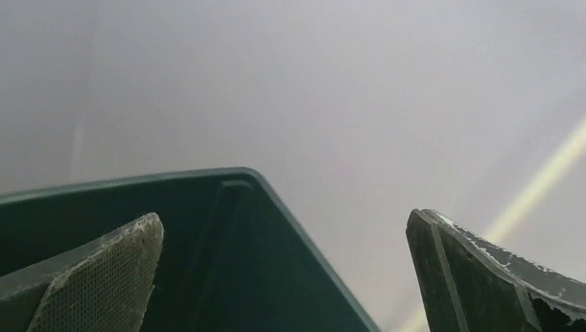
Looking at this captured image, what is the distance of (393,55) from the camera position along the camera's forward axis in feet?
1.769

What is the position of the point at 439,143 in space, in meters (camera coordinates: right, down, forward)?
(0.215, -0.033, 0.591)

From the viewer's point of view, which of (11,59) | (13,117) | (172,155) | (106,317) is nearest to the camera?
(106,317)

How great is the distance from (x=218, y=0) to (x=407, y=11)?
9.79 inches

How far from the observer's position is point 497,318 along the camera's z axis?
3.27 inches

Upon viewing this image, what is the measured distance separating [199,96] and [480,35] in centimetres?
40.3

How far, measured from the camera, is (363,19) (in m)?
0.523

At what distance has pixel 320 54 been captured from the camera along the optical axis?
55.9 centimetres

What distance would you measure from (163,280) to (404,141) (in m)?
0.382

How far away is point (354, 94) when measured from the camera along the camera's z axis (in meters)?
0.580

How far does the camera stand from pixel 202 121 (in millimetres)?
648

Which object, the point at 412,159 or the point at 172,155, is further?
the point at 172,155

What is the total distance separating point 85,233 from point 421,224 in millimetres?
390

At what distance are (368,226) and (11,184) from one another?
1.756ft

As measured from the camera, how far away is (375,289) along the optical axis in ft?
2.486

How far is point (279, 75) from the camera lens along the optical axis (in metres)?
0.586

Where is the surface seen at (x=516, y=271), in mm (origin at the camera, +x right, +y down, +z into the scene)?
(49, 23, 88)

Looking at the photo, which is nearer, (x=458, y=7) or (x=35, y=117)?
(x=458, y=7)

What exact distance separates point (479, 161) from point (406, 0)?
259 mm

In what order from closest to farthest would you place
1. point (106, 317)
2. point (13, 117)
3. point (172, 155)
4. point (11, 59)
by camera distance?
point (106, 317) < point (11, 59) < point (13, 117) < point (172, 155)

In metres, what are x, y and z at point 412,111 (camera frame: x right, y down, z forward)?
(0.171, -0.077, 0.575)

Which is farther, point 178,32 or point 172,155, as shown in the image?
point 172,155

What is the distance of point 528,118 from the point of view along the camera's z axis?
544 mm
